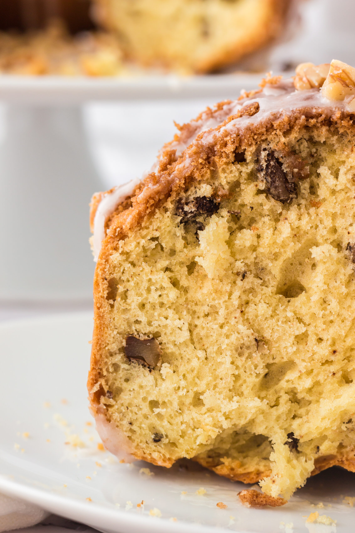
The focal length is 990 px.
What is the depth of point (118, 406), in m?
0.21
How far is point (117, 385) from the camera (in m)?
0.21
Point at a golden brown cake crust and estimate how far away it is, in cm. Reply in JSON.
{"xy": [259, 499], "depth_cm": 19.5}
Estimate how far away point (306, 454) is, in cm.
20.9
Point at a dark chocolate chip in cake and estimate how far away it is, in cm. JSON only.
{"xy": [275, 178], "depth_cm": 20.1}
